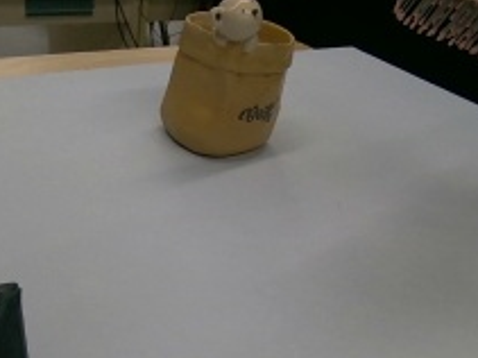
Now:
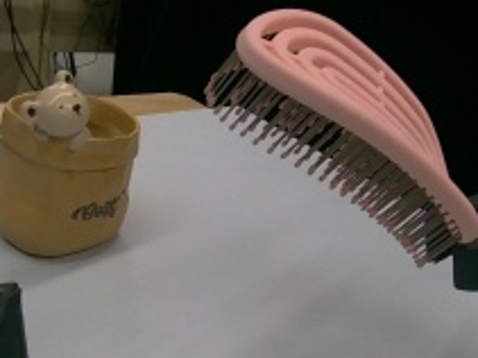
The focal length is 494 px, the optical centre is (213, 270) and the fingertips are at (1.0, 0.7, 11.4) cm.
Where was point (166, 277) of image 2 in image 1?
[315, 176]
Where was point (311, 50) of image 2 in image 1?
out of view
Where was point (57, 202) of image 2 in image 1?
[228, 103]
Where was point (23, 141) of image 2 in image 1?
[203, 48]
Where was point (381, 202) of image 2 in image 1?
out of view
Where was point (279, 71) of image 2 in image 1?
out of view
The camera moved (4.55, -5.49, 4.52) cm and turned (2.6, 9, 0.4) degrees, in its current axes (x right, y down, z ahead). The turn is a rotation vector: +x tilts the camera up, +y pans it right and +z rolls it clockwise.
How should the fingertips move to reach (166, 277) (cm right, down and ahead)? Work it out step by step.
In image 1: (315, 176)
Lens distortion: small
Without the rotation = (315, 176) rotated by (-2.6, -9, -0.4) degrees = (235, 200)
Disparity in y = 200 − 277 = -77 px
Pixels from centre = 200 − 270 = -70 px
Depth = (focal length × move down − pixels from centre × move ahead) / disparity = (494 × (-5.49) − (-70) × 4.52) / (-77) = (-2712.06 − (-316.4)) / (-77) = -2395.66 / (-77) = 31.1 cm
Right of the camera = (x − centre x) × depth / focal length = (166 − 213) × 31.1 / 494 = -3.0 cm
Down from the camera = (y − centre y) × depth / focal length = (277 − 270) × 31.1 / 494 = 0.4 cm
From the fingertips = (right, down, depth) − fingertips = (-3.0, 0.4, 31.1) − (1.0, 0.7, 11.4) = (-4.0, -0.3, 19.7) cm
Between the fingers? no
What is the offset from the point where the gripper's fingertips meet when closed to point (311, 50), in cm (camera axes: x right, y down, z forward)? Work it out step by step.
In image 1: out of view, so can't triangulate
Estimated depth ≈ 17.0 cm
Right of the camera = (x − centre x) × depth / focal length = (311 − 213) × 17.0 / 494 = 3.4 cm
Down from the camera = (y − centre y) × depth / focal length = (50 − 270) × 17.0 / 494 = -7.6 cm
From the fingertips = (right, down, depth) − fingertips = (3.4, -7.6, 17.0) − (1.0, 0.7, 11.4) = (2.4, -8.3, 5.6) cm
Between the fingers? no
